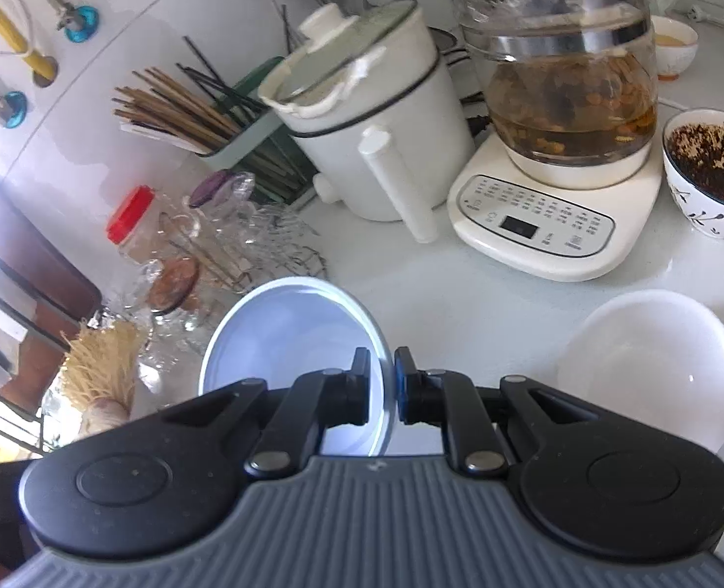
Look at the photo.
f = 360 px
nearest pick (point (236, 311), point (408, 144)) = Point (236, 311)
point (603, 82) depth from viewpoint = 16.6 cm
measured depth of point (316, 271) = 38.4 cm
